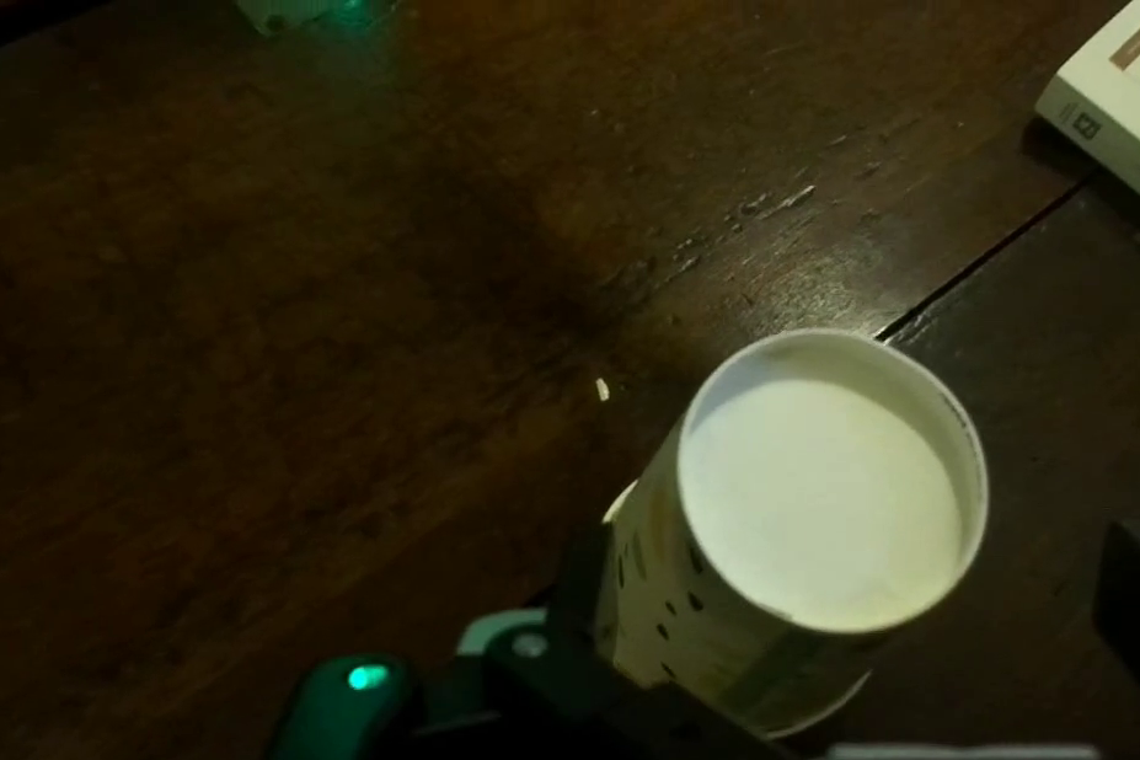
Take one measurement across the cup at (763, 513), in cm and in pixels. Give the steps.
True span ≈ 5.5 cm
Endpoints: (665, 440), (909, 621)
Span in the image = √((909 - 665)² + (621 - 440)²) = 304 px
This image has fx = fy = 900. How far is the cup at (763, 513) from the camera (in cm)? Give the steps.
Distance = focal length × true span / span in the image = 900 × 5.5 / 304 = 16.3 cm
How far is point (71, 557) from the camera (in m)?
0.262
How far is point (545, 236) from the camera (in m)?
0.322
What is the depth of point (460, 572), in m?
0.267
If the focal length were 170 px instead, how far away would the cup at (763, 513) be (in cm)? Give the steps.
Distance = focal length × true span / span in the image = 170 × 5.5 / 304 = 3.1 cm
